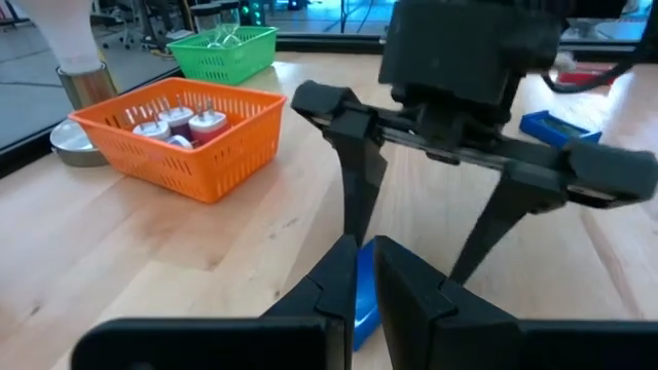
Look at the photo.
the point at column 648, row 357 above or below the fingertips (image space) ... below
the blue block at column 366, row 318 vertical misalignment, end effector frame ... down 0.065 metres
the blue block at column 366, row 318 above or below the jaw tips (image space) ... below
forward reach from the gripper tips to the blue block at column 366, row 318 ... 0.041 metres
